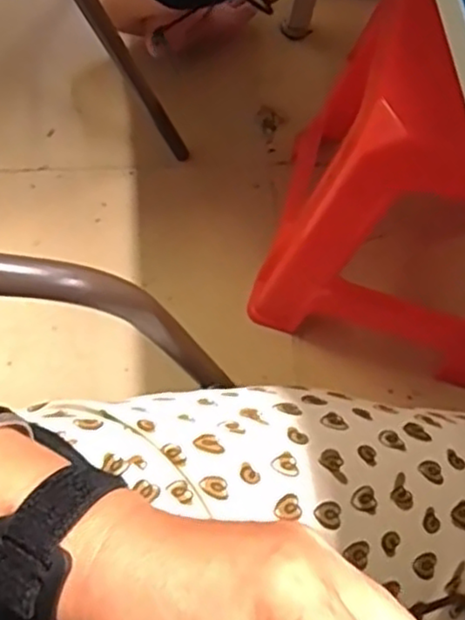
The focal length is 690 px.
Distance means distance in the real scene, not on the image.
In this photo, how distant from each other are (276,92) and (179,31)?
0.655 ft

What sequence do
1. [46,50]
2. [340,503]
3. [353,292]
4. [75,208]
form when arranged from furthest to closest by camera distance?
[46,50] → [75,208] → [353,292] → [340,503]

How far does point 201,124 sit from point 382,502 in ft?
2.715

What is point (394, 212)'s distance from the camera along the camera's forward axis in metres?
1.111

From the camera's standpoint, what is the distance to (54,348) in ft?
3.340

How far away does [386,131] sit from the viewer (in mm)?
631

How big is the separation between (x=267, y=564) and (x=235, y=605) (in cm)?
1.6

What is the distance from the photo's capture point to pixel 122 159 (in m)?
1.129

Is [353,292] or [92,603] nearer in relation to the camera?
[92,603]

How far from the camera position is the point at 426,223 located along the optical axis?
109.2cm

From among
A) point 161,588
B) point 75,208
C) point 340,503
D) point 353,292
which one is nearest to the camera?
point 161,588

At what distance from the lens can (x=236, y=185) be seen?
1.124m

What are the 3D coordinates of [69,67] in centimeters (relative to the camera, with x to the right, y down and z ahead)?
(-29.5, -44.0, 120.0)

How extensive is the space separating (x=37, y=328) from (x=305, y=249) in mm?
422

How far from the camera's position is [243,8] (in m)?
1.183

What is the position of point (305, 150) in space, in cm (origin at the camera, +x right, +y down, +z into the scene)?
(10.9, -24.1, 101.0)

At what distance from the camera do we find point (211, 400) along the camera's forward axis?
1.630 ft

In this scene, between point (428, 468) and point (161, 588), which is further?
point (428, 468)

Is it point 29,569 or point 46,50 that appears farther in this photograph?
point 46,50

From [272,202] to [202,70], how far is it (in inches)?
10.90

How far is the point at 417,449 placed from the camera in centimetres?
49.0

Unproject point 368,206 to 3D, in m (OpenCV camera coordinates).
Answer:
(0.143, -0.111, 0.717)

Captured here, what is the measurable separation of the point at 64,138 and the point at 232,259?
0.367m
